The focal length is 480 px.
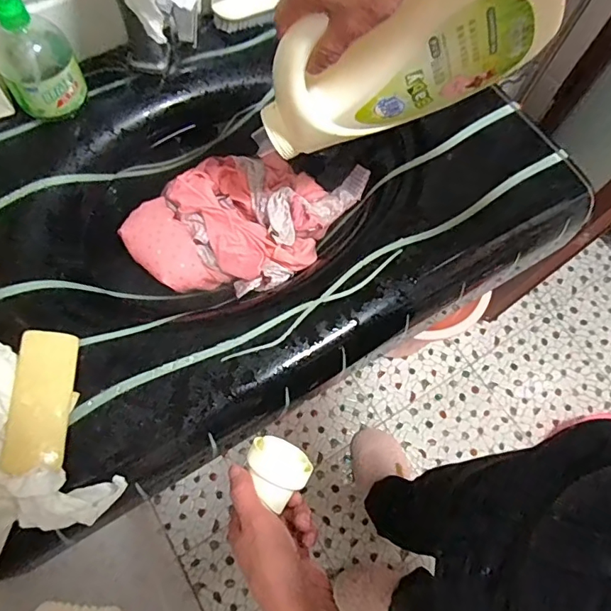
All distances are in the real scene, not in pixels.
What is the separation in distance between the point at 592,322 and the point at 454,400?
1.563ft

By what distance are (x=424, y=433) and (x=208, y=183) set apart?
3.075ft

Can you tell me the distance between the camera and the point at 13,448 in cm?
43.1

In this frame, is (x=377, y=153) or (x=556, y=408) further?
(x=556, y=408)

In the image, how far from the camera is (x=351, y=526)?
1.174 m

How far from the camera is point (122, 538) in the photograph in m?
1.087

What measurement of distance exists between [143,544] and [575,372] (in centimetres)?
119.7

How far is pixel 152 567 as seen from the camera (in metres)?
1.083

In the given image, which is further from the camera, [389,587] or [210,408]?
[389,587]

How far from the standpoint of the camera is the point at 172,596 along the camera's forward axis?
1064 mm

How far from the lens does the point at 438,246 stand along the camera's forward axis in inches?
22.84

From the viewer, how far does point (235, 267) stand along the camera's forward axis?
0.587m

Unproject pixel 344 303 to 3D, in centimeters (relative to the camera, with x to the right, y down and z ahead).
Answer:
(4.3, -0.3, 53.8)

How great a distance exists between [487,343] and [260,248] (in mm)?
990

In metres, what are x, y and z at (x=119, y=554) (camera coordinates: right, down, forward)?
(-0.414, 0.553, 1.066)

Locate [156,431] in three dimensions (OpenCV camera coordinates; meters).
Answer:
(-0.147, 0.123, 0.473)

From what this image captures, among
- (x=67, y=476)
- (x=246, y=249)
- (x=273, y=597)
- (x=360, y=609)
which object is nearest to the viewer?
(x=273, y=597)

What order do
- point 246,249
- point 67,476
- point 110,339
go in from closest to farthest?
point 67,476
point 110,339
point 246,249

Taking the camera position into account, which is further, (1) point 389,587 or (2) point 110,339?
(1) point 389,587

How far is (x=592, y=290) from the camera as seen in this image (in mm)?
1452

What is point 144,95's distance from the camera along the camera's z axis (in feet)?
2.067

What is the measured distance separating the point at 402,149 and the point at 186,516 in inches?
38.36

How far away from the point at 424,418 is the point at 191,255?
92.4cm
